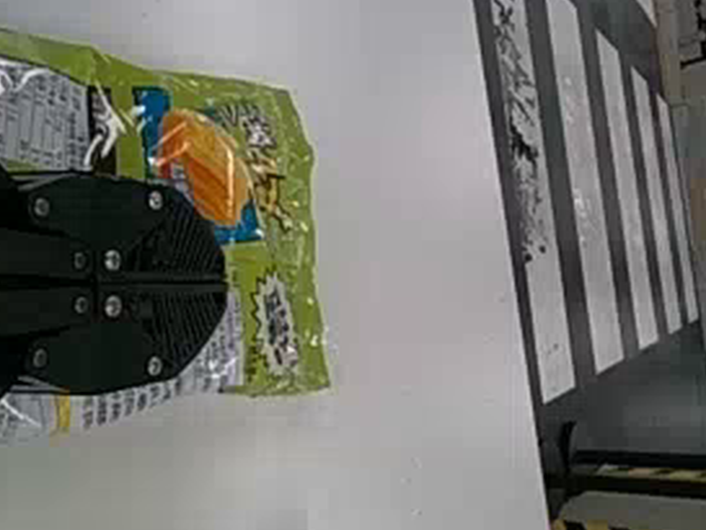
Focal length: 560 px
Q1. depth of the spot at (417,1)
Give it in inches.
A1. The camera is 20.2 inches from the spot at (417,1).

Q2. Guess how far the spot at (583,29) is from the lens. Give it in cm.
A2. 352.7 centimetres from the camera.

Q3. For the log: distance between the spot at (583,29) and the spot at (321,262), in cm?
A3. It's about 380.9 centimetres.

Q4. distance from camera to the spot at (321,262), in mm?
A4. Depth: 372 millimetres.

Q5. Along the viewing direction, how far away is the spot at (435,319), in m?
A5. I'd say 0.462 metres.

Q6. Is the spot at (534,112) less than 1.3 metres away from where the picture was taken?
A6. Nope.

